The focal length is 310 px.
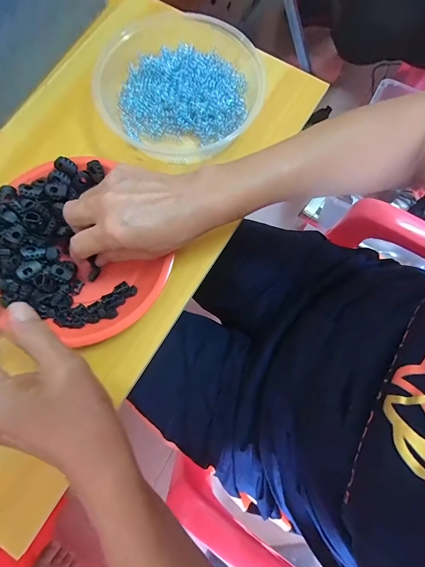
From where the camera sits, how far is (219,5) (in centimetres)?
123.1

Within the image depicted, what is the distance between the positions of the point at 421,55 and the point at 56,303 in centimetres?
93.4

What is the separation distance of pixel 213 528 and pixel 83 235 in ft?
1.032

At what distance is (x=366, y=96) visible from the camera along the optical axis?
1.067 m

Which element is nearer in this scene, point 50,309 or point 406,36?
point 50,309

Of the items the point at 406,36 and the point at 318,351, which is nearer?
the point at 318,351

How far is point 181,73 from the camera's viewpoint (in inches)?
14.52

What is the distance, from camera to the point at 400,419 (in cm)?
20.0

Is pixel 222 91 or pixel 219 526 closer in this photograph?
pixel 219 526

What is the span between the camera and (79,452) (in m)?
0.198

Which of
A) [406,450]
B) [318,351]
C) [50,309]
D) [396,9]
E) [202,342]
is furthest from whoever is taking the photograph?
[396,9]

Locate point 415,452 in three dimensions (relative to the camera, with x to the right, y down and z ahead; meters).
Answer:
(0.120, 0.100, 0.185)

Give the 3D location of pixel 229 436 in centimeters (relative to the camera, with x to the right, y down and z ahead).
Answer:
(2.1, 19.2, 39.1)

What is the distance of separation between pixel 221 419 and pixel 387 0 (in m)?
0.827

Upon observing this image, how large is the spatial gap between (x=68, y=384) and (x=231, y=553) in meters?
0.253

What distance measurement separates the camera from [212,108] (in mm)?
361

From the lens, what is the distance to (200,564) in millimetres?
246

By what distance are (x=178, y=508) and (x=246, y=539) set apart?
0.244ft

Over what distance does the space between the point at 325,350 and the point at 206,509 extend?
0.209 m

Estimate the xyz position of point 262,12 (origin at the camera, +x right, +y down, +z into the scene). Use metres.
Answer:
(0.184, -1.005, 1.157)

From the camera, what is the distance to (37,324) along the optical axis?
0.719ft

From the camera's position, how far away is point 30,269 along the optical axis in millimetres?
300

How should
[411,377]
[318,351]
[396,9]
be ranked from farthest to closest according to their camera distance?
[396,9], [318,351], [411,377]
